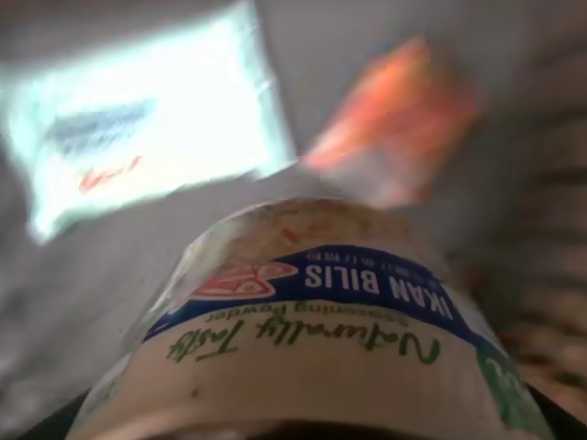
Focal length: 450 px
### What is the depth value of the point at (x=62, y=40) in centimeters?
Approx. 22.2 cm.

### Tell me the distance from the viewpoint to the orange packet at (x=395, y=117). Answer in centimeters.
Approx. 25.9 cm.

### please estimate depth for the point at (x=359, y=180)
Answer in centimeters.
Approx. 25.9 cm.

